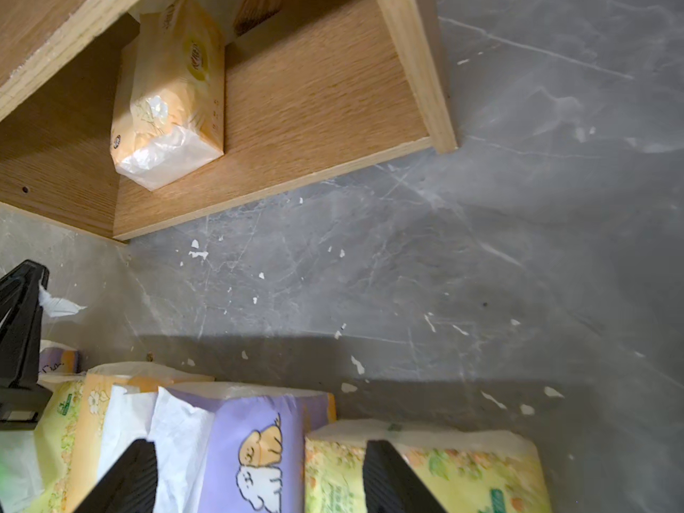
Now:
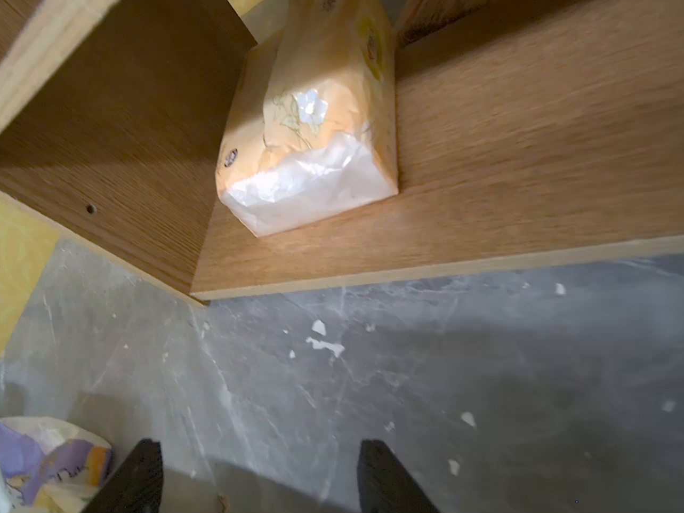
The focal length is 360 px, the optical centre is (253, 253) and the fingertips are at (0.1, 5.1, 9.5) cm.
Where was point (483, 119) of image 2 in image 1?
[266, 102]
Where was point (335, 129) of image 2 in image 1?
[173, 121]
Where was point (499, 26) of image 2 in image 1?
[277, 34]
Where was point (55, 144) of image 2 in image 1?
out of view
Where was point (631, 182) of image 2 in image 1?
[317, 141]
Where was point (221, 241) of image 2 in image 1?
[128, 196]
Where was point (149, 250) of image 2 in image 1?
[75, 211]
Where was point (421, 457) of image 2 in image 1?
[242, 300]
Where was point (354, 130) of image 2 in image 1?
[182, 122]
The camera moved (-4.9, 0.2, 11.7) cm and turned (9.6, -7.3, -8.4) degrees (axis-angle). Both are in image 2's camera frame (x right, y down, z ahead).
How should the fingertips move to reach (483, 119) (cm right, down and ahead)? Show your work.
Same point in image 1: (266, 102)
Lens distortion: small
Corrected for the turn = (266, 102) rotated by (-9.6, 7.3, 8.4) degrees = (327, 174)
Disparity in x = 327 - 483 = -156 px
Pixels from centre = 327 - 253 = 74 px
Depth = (focal length * move right - pixels from centre * move ahead) / disparity = (360 * (-4.9) - 74 * 11.7) / (-156) = (-1764 - 865.8) / (-156) = -2629.8 / (-156) = 16.9 cm
Right of the camera ~ 10.8 cm
Down from the camera ~ -5.9 cm
Offset = (right, down, depth) - fingertips = (10.8, -5.9, 16.9) - (0.1, 5.1, 9.5) = (10.7, -11.0, 7.4) cm
Between the fingers? no
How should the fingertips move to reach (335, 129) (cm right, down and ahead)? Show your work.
Same point in image 1: (173, 121)
Lens distortion: small
Corrected for the turn = (173, 121) rotated by (-9.6, 7.3, 8.4) degrees = (237, 181)
Disparity in x = 237 - 335 = -98 px
Pixels from centre = 237 - 253 = -16 px
Depth = (focal length * move right - pixels from centre * move ahead) / disparity = (360 * (-4.9) - (-16) * 11.7) / (-98) = (-1764 - (-187.2)) / (-98) = -1576.8 / (-98) = 16.1 cm
Right of the camera ~ 3.6 cm
Down from the camera ~ -5.2 cm
Offset = (right, down, depth) - fingertips = (3.6, -5.2, 16.1) - (0.1, 5.1, 9.5) = (3.5, -10.3, 6.6) cm
Between the fingers? no
